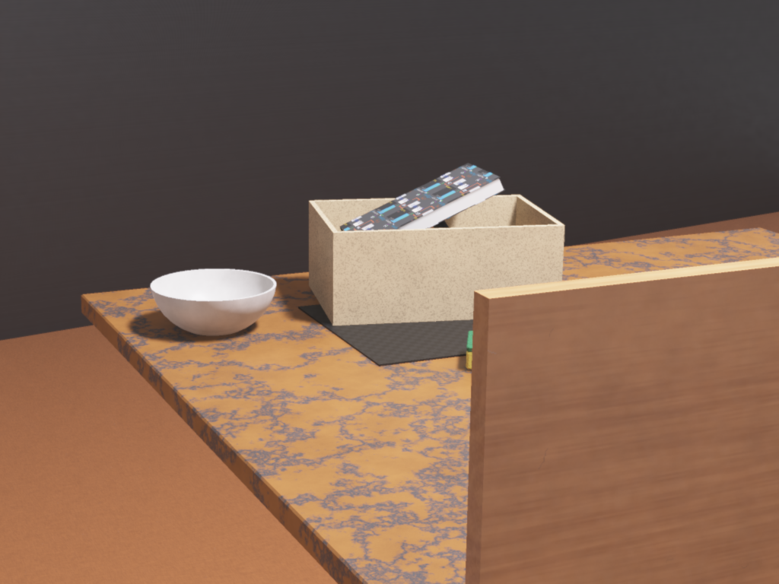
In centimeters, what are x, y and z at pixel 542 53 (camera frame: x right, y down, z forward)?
(59.9, -93.7, 577.4)

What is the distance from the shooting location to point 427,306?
187.1cm

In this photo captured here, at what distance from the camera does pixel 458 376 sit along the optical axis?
1672mm

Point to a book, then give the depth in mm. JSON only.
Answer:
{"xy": [431, 201], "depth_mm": 1912}

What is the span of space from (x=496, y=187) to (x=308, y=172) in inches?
133.96

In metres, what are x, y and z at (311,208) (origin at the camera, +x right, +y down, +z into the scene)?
(-0.106, -0.113, 1.990)

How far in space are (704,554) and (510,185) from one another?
4839mm

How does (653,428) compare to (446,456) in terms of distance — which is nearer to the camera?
(653,428)

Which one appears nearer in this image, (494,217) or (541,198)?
(494,217)

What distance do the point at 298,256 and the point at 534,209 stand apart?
11.043 ft

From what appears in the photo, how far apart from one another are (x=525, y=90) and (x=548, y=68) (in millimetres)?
140

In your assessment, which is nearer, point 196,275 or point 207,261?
point 196,275

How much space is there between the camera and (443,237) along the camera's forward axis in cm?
185.2

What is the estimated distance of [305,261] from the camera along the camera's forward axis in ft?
17.490

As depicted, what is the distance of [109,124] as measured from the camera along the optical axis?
476.2cm

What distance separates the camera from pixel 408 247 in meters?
1.846

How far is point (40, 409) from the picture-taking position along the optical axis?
4.084 meters

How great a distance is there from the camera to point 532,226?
6.144ft
